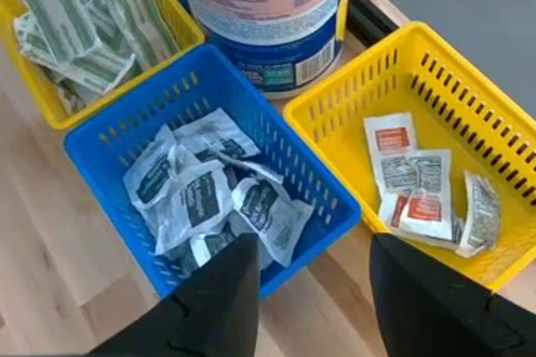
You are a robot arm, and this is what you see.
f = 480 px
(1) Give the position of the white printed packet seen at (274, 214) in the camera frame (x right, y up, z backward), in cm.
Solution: (0.0, -2.8, -29.5)
